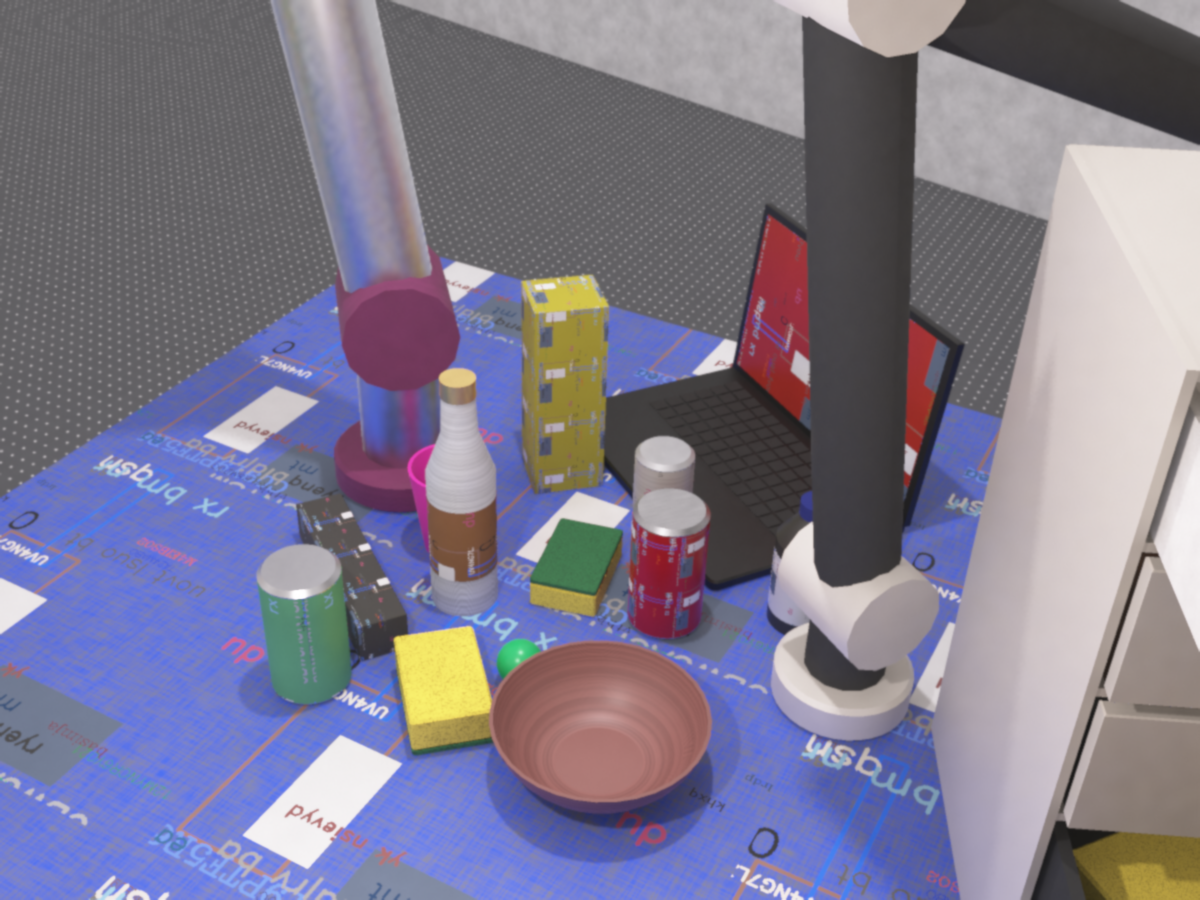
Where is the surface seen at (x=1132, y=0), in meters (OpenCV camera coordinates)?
(1.279, -1.079, 3.314)

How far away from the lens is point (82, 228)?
3.49 meters

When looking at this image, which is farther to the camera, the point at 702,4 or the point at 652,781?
the point at 702,4

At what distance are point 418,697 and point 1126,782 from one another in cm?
54.7

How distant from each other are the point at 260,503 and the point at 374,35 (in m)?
0.48

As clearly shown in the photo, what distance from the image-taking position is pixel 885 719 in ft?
3.65

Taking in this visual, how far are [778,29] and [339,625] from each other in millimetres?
3307

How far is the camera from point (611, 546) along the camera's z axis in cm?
127.0

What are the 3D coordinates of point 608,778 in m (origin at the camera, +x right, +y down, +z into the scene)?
(0.007, 0.256, 1.075)

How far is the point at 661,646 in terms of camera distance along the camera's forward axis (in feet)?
3.96

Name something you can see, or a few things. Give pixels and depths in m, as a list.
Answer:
- bowl (600, 725): 1.120 m
- bottle (461, 504): 1.161 m

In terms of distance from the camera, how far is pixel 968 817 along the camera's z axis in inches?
38.87

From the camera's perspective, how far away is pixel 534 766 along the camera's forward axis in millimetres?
1075

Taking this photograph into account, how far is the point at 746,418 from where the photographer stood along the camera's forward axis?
1.49 m

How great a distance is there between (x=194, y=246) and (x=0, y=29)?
1.93m

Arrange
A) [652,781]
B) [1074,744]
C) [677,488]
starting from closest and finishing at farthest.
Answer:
1. [1074,744]
2. [652,781]
3. [677,488]

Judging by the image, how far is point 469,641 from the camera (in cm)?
115.0

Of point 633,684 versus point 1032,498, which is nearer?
point 1032,498
